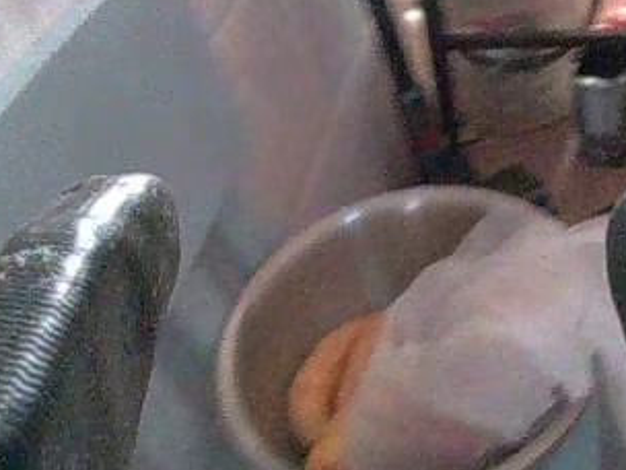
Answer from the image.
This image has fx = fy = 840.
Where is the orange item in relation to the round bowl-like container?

inside it

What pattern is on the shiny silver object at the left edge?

fine parallel ridges

Answer this for the image: the spot at pixel column 528, row 254 closer to the camera than the point at column 295, row 334?

Yes

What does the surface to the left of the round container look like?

It is a plain, smooth-looking grey surface.

What's the distance to the spot at pixel column 445, row 386 from the camera position? [centimeters] Round it. Reply in plain English.

From where the picture was taken, the spot at pixel column 445, row 386 is about 55 centimetres away.

From this vantage point, how far off is the spot at pixel column 101, row 120? [centimeters] Round it. Reply in plain English.

The camera sees the spot at pixel column 101, row 120 at a depth of 54 centimetres.

